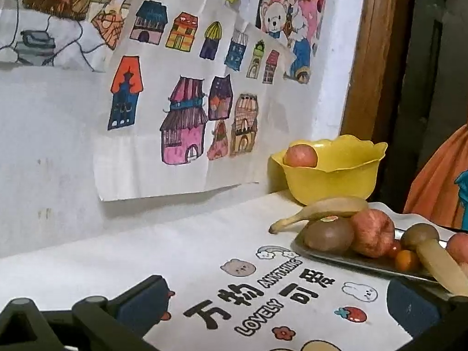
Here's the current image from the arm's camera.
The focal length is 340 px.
Query: Is the brown kiwi closer to the right or left edge of the photo? Format: JSON
Result: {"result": "right"}
Query: Pushing the brown kiwi from its left side in the image, would it travel toward the edge or the middle of the photo? Format: JSON
Result: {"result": "the edge"}
